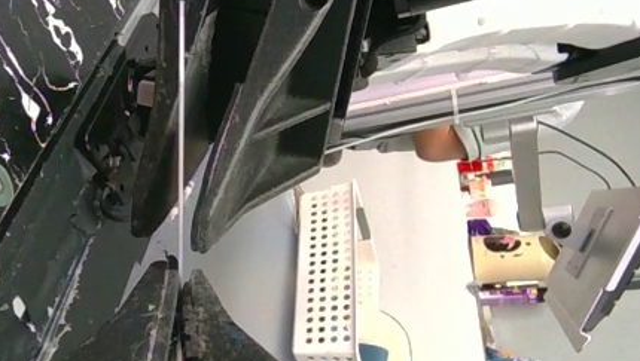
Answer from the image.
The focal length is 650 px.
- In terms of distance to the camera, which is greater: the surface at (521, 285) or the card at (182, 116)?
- The surface at (521, 285)
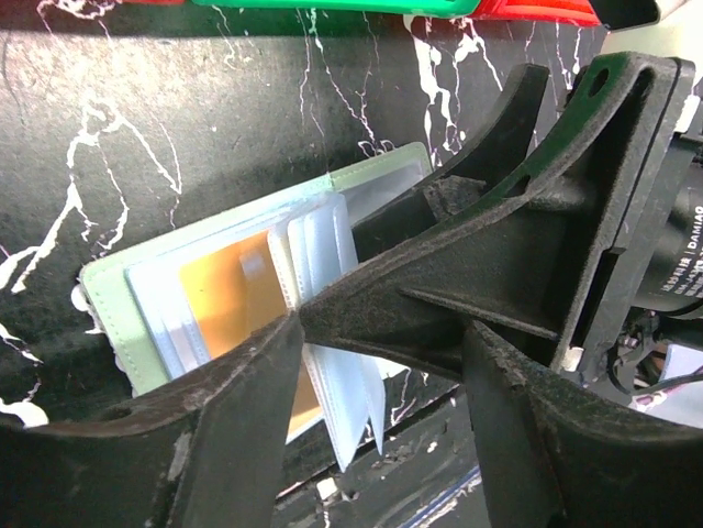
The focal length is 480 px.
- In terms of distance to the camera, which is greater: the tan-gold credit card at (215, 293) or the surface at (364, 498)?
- The surface at (364, 498)
